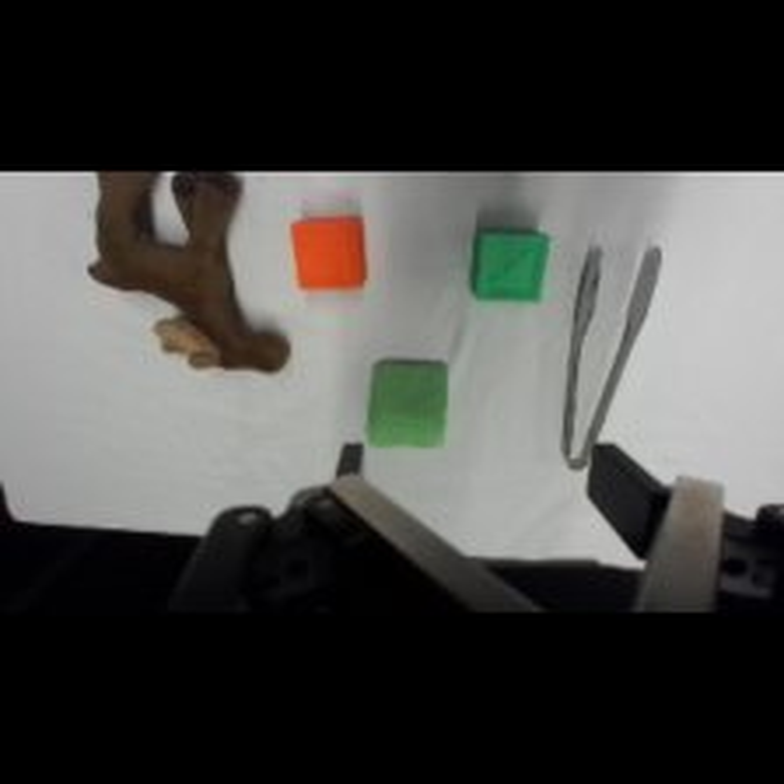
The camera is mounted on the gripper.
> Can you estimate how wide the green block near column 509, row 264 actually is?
Close to 0.058 meters.
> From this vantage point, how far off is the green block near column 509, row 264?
0.355 meters from the camera.
